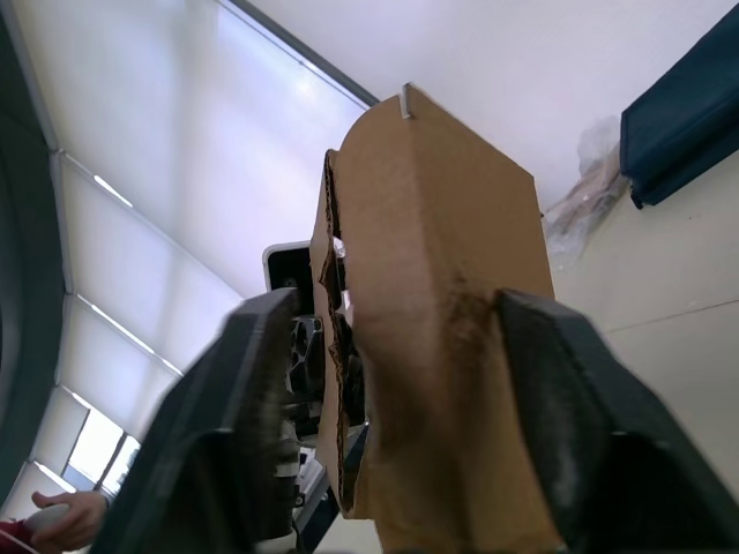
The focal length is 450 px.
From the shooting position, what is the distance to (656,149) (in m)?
0.50

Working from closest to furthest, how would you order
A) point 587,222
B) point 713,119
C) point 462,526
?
point 462,526, point 713,119, point 587,222

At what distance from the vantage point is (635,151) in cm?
53.2

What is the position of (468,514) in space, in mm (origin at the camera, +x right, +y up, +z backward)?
(18, -43, -79)

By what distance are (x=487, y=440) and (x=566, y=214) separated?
66.1 centimetres

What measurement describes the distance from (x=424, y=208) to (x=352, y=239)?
0.02m

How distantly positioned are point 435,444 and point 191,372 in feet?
0.15

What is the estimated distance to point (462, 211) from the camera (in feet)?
0.33

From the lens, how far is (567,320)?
75 mm

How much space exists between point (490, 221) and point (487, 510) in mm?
64

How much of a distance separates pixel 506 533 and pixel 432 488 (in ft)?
0.05

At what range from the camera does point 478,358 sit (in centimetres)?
9.2

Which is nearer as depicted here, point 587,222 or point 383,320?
point 383,320

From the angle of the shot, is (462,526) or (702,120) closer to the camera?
(462,526)

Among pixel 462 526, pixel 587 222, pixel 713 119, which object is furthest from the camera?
pixel 587 222

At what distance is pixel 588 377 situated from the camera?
0.213 feet

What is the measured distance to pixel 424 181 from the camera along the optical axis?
0.09 meters

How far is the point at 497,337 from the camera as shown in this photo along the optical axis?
0.10m

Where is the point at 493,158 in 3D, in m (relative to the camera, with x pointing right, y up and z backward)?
(0.037, 0.033, -0.129)

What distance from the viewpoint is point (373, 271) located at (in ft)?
0.32

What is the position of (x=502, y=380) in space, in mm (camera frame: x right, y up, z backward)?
(29, -23, -97)

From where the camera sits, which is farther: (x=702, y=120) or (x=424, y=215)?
(x=702, y=120)

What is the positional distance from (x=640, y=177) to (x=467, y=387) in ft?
1.79
